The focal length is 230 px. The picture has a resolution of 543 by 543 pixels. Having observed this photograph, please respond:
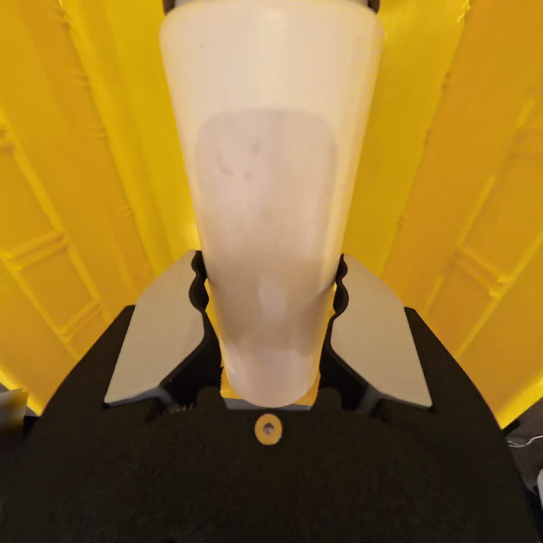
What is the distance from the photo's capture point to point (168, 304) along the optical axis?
0.087m

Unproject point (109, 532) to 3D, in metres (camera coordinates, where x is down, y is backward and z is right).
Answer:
(0.042, -0.037, -0.026)

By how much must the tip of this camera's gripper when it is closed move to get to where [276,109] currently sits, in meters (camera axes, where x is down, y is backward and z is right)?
(-0.034, 0.080, 0.002)

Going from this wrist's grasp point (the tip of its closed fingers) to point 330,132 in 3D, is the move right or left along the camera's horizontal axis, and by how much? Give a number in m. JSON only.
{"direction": "right", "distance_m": 0.018}

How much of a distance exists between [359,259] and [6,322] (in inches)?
7.70

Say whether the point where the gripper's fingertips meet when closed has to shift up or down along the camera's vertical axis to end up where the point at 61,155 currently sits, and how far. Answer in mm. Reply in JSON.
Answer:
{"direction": "up", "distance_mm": 47}

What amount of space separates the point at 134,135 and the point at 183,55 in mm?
97

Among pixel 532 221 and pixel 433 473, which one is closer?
pixel 433 473

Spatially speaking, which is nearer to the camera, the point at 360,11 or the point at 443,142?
the point at 360,11

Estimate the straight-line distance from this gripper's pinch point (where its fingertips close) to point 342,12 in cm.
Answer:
10.4

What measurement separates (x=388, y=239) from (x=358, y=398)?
0.122 meters

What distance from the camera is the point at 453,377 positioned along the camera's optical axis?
64 mm

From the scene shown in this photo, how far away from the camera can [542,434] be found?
1.499 metres

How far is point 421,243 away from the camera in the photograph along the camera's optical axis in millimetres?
128

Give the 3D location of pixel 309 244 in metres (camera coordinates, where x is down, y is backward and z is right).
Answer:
(-0.010, -0.089, 0.015)

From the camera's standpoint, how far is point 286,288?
98mm

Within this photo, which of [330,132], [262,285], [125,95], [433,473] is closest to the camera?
[433,473]

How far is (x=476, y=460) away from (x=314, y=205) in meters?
0.076

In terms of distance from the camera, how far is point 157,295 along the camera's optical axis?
3.58 inches

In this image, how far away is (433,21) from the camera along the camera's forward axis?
10.0cm

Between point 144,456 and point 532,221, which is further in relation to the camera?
point 532,221

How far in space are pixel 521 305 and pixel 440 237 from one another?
0.047 metres

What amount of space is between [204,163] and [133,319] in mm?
59

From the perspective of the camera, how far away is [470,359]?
98mm

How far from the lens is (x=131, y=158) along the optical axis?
0.143m

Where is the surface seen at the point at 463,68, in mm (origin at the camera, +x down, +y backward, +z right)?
(-90, -101, 85)

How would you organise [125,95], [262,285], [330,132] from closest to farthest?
[330,132] < [262,285] < [125,95]
